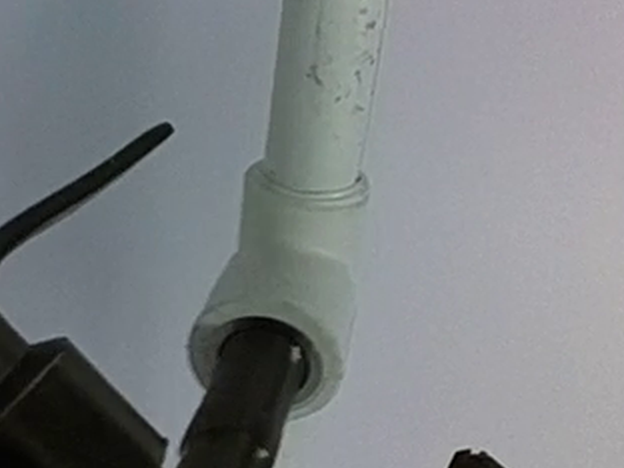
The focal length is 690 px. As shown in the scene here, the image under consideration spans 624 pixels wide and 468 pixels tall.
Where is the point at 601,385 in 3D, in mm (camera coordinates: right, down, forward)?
(263, 138, 582)

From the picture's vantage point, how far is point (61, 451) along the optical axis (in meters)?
0.096

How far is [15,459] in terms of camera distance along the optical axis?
93mm

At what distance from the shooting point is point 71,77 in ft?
1.778

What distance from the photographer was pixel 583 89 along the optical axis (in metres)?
0.544

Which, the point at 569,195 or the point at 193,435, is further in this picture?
the point at 569,195

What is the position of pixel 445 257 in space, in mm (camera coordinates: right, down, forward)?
(110, 20, 564)

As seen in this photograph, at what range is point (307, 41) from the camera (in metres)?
0.158

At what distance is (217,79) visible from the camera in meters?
0.542

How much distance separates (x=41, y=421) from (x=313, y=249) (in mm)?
93

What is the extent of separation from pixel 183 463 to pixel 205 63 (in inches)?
17.94

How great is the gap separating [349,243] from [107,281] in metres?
0.428

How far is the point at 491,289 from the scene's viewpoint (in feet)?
1.864

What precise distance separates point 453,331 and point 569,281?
10.9cm

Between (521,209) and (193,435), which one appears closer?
(193,435)

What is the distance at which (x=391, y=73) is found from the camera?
54.2cm
